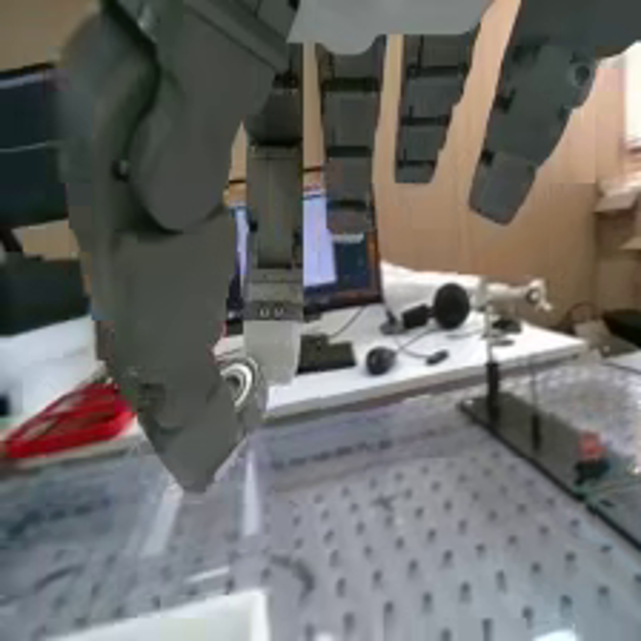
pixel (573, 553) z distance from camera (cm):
25.5
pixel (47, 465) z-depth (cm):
71.0
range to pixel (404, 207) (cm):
278.7
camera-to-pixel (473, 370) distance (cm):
84.1
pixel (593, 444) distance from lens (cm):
32.0
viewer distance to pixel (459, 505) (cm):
31.6
